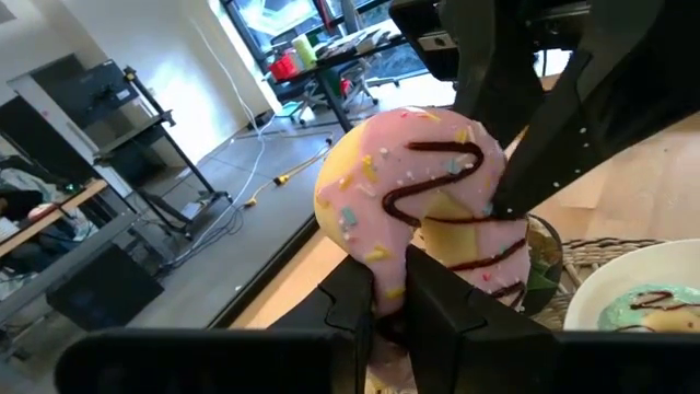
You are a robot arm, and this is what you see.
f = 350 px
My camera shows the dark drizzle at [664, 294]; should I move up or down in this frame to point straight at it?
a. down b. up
a
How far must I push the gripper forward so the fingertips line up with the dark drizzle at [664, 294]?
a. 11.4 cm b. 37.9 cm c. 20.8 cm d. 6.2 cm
a
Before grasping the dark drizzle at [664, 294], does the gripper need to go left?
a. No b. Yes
a
